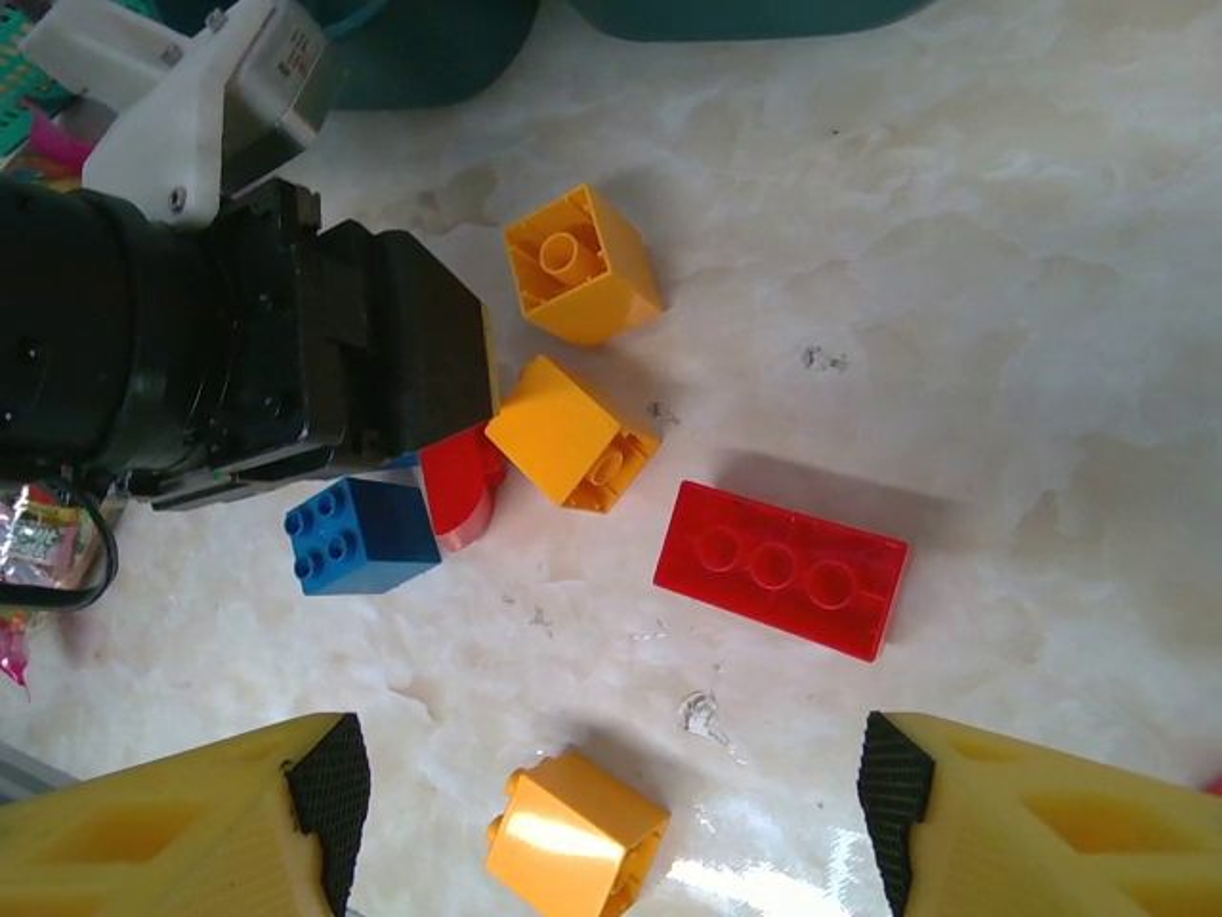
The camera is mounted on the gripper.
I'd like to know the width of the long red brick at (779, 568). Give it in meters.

0.031 m

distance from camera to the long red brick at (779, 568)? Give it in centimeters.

20.4 cm

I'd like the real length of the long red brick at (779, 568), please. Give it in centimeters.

6.4 cm

